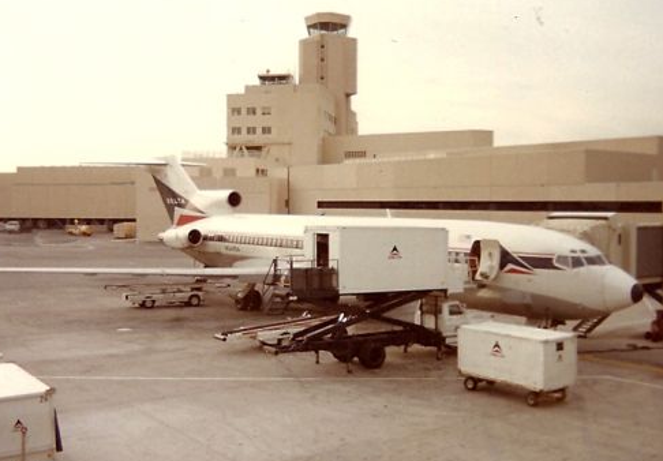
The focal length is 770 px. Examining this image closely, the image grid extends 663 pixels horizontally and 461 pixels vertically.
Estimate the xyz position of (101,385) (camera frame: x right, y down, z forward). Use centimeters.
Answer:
(-544, 367, 1828)

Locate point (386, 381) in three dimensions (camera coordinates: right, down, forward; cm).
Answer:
(135, 369, 1884)

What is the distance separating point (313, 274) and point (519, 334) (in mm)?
5393

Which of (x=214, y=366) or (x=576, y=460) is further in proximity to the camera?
(x=214, y=366)

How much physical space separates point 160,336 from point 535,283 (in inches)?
473

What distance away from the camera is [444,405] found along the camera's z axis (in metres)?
16.4

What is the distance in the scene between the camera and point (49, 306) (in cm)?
3267

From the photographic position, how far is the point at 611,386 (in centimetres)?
1830

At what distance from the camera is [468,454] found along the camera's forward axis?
516 inches

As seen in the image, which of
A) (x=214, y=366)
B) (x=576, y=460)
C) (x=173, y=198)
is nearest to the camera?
(x=576, y=460)

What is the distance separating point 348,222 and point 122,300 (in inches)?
465

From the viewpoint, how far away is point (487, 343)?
1738cm

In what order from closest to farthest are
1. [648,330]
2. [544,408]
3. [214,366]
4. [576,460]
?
[576,460] < [544,408] < [214,366] < [648,330]

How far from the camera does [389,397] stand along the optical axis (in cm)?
1718

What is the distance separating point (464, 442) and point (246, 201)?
5365 cm

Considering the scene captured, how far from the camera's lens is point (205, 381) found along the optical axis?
18.7m

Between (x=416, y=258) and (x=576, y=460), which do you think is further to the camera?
(x=416, y=258)

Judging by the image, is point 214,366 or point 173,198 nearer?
point 214,366

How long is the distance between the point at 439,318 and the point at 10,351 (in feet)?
41.1

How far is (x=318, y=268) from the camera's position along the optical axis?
20094 millimetres

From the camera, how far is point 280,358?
70.6 ft

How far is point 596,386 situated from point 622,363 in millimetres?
3218

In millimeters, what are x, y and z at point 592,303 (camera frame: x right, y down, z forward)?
(7325, 2048, 21606)
